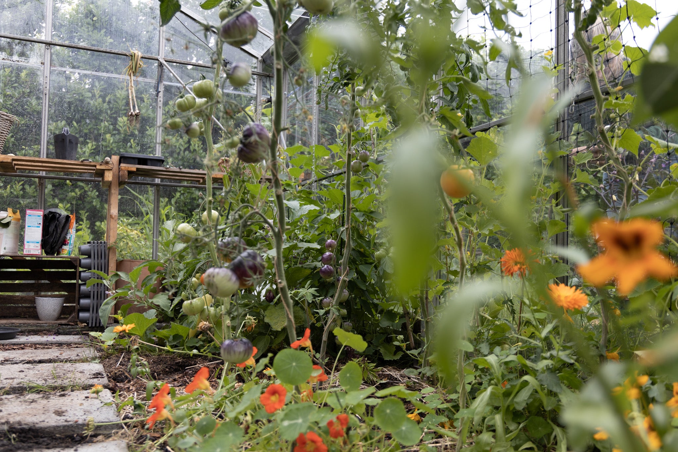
From the wooden beam at pixel (112, 213) to the stacked black plant pot at pixel (95, 289) it is 48 cm.
The distance between the lens and the stacked black plant pot at pixel (95, 289) is 328 cm.
In camera coordinates, the wooden beam at pixel (112, 213) has a depth of 352 cm.
In terms of distance to the camera, between point (152, 202) and the black plastic tray at pixel (141, 159) the larger belongs to point (152, 202).
